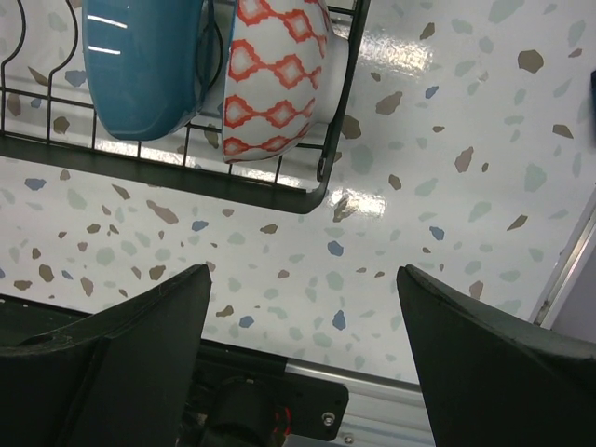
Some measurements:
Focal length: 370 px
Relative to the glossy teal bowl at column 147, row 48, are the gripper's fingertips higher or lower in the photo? lower
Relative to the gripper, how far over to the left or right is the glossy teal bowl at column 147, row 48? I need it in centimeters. left by 7.2
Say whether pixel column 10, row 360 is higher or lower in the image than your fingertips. lower
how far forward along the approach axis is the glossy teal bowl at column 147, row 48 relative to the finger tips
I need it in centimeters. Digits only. 8.9
